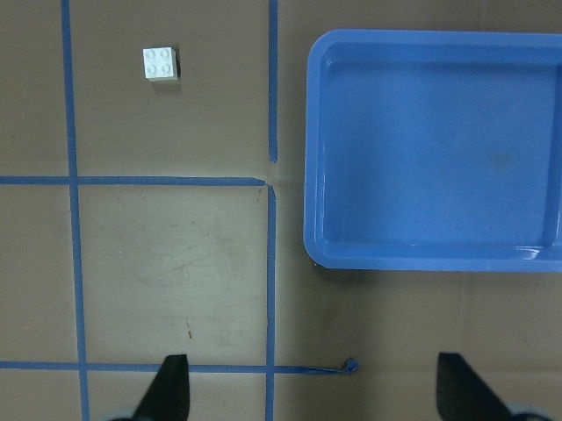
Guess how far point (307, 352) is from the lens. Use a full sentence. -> Point (307, 352) appears at a camera distance of 513 mm.
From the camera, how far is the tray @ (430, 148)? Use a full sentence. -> The tray @ (430, 148) lies at roughly 480 mm from the camera.
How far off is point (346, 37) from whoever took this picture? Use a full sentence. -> From the look of it, point (346, 37) is 434 mm from the camera.
